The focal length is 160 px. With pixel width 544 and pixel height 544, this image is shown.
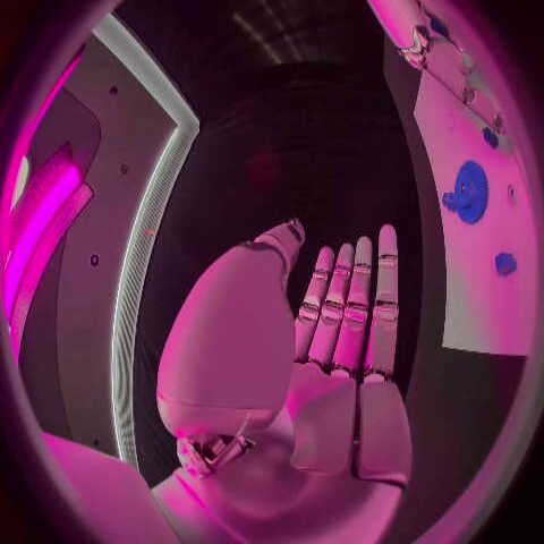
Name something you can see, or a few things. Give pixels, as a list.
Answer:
- gear (467,190)
- board (470,295)

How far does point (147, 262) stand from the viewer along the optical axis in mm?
1050

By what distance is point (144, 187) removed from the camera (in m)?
0.990

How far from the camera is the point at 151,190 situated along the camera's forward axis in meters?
1.042
